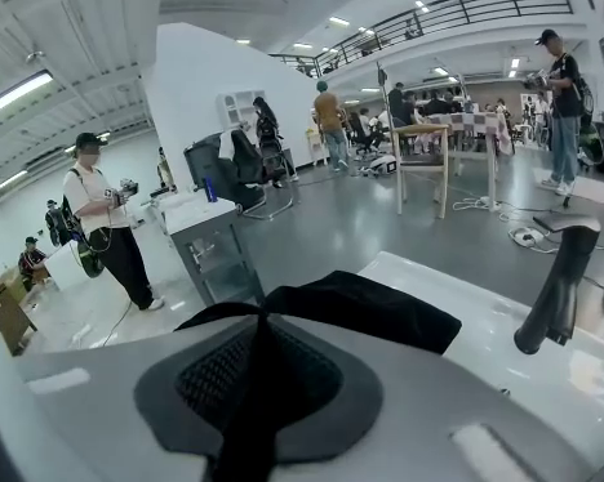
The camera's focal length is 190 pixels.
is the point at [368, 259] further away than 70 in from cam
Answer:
No
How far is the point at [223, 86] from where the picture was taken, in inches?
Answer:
103.8 in
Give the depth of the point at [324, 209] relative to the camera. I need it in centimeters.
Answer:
207.3 cm
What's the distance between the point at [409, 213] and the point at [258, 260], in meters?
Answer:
1.316 m
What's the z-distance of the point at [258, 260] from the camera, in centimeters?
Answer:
146.0 cm
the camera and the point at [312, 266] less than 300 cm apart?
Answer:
Yes
